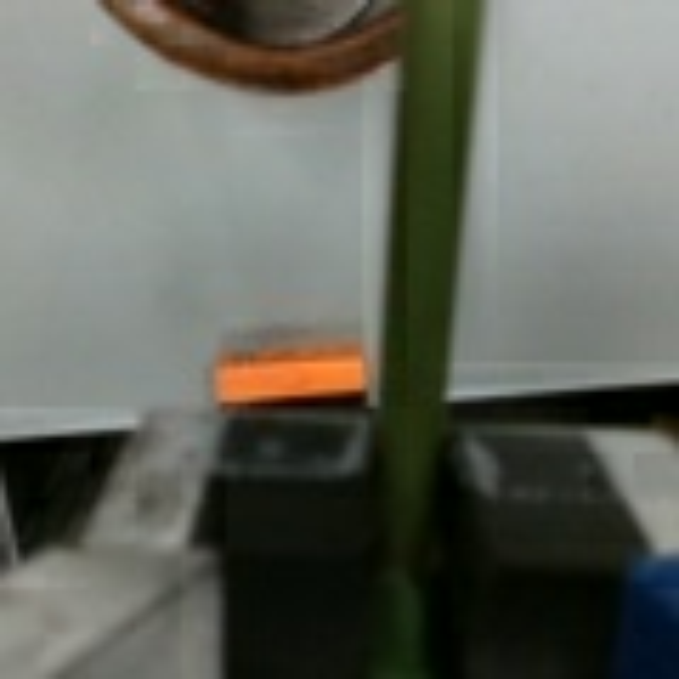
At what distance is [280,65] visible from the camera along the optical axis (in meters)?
0.162

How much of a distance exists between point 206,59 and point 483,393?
0.221 meters

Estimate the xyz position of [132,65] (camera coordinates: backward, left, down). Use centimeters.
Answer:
(-30.3, 8.2, -10.5)

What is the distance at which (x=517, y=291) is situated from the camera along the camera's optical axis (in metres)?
0.340

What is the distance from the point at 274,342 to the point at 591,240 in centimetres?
13.0

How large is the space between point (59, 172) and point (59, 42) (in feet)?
0.145

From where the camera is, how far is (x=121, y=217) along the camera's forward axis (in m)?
0.321

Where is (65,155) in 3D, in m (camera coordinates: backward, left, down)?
(-0.313, 0.109, -0.076)

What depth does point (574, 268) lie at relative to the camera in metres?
0.339

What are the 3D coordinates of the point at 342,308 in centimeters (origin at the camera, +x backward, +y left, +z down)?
(-33.8, 1.0, -2.3)

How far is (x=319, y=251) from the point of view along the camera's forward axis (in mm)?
329

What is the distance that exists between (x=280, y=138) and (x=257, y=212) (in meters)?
0.028

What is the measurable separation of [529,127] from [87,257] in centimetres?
17.2

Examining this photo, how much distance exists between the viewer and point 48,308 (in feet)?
1.089

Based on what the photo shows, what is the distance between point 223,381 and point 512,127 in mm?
144

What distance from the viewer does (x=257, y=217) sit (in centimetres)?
32.4

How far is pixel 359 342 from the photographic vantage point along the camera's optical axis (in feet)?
1.126

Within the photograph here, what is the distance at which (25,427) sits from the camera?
34.7 centimetres
